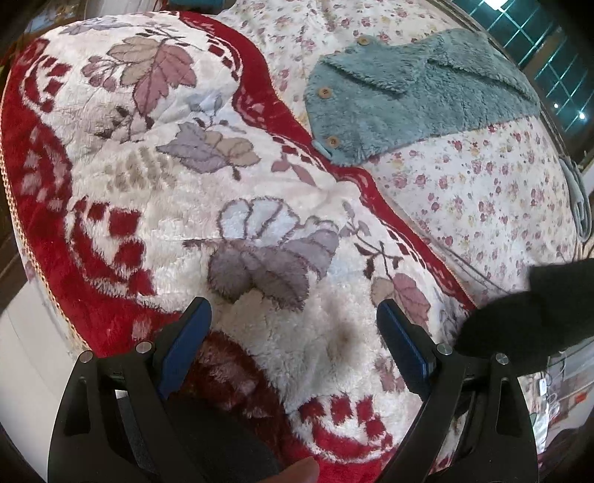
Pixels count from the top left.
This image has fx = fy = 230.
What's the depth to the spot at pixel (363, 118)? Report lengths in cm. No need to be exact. 40 cm.
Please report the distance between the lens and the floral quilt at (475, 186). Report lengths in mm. 421 mm.
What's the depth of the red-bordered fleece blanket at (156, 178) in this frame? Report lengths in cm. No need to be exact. 19 cm.
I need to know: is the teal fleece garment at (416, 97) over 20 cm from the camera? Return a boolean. True
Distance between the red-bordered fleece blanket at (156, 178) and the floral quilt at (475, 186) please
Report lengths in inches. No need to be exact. 25 in.
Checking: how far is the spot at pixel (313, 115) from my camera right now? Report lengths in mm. 437 mm.
